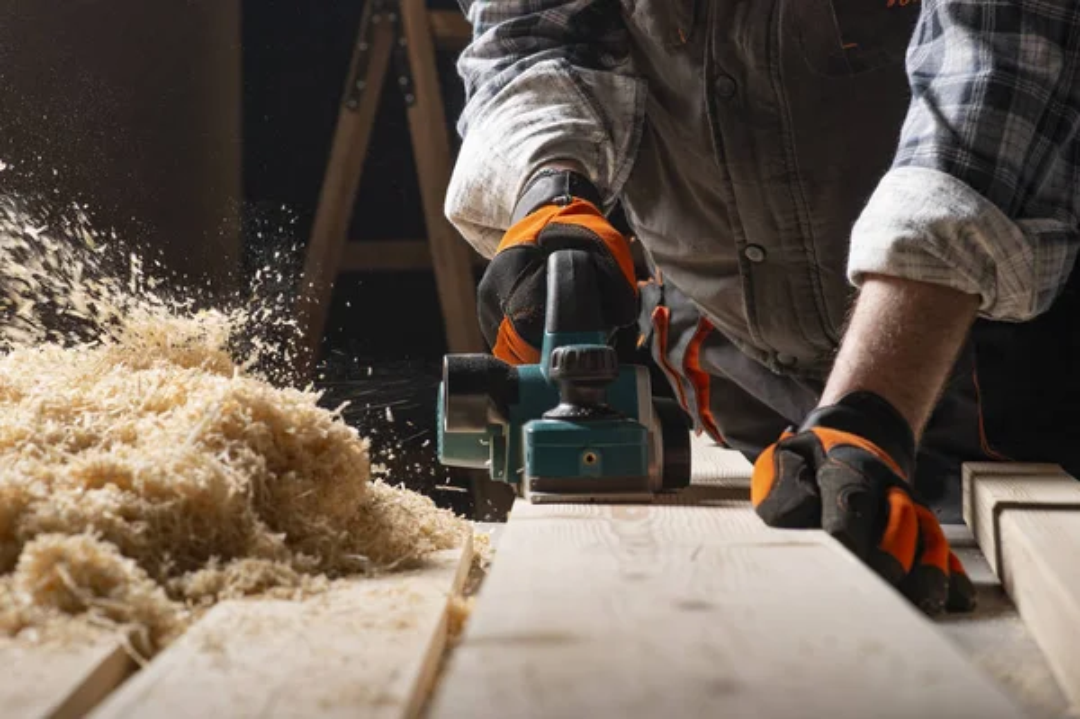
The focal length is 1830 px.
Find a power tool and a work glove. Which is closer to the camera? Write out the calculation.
Power tool: pixel (564, 408), depth: about 131.6 cm
Work glove: pixel (863, 498), depth: about 109.3 cm
Comparison: 109.3 < 131.6
Closer to the camera: work glove
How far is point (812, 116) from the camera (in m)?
1.621
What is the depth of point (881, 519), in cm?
109.5
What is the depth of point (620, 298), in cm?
134.4
